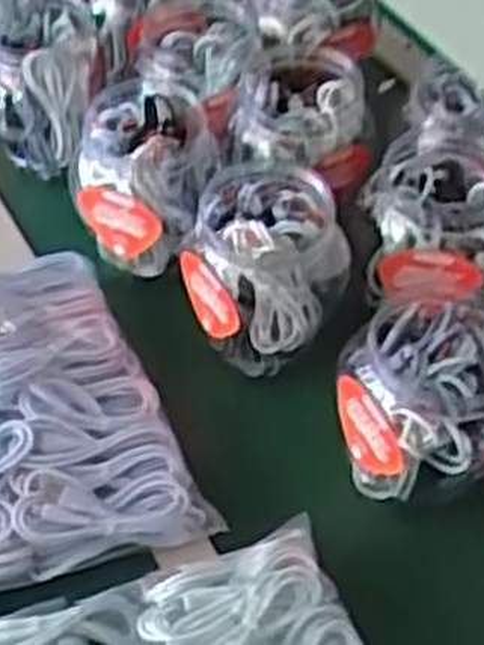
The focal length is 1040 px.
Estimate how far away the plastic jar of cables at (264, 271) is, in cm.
77.0
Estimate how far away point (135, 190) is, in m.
0.787
